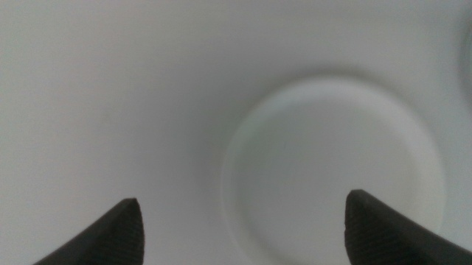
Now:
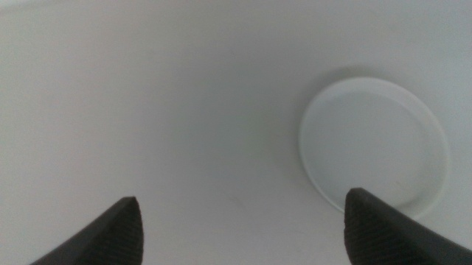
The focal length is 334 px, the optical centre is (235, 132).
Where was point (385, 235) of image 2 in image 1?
on the gripper
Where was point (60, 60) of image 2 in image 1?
out of view
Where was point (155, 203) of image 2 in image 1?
[268, 27]
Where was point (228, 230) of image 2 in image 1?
[350, 96]
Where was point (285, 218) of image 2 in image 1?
[427, 108]
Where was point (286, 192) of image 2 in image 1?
[440, 77]
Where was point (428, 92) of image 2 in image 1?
out of view
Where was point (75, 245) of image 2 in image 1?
on the gripper
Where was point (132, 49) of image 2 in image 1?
out of view
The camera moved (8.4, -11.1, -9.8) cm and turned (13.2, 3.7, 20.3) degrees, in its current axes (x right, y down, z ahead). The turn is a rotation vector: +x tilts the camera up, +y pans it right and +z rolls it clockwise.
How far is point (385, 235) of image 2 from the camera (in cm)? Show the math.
Match in image 1: it moves with the camera, so can't triangulate
Depth: about 9.2 cm
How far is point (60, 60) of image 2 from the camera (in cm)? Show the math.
Match in image 1: out of view, so can't triangulate
Depth: about 46.1 cm
